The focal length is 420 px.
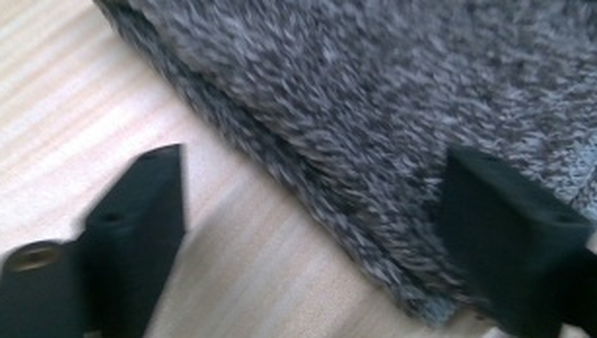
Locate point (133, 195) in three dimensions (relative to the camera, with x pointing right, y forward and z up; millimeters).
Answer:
(-29, 74, -5)

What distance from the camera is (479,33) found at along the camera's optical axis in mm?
119

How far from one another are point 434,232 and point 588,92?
0.189 feet

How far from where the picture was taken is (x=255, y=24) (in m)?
0.104

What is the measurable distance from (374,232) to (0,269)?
70mm

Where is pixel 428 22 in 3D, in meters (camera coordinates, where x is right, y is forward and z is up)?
(0.036, 0.119, 0.041)

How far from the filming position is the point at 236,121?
4.11 inches

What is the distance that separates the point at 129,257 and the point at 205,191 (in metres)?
0.053

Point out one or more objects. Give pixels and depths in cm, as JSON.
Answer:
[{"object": "folded grey towel", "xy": [407, 67], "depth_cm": 10.9}]

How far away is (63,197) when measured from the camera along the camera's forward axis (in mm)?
114

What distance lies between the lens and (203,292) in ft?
0.351

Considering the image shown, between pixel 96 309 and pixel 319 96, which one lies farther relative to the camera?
pixel 319 96

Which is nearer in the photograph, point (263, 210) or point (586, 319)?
point (586, 319)

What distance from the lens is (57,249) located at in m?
0.064

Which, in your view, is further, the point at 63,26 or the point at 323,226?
the point at 63,26

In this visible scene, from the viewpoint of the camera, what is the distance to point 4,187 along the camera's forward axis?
4.47 inches

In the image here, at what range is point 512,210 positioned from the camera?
0.072 meters

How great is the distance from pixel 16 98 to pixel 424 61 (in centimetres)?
12.2
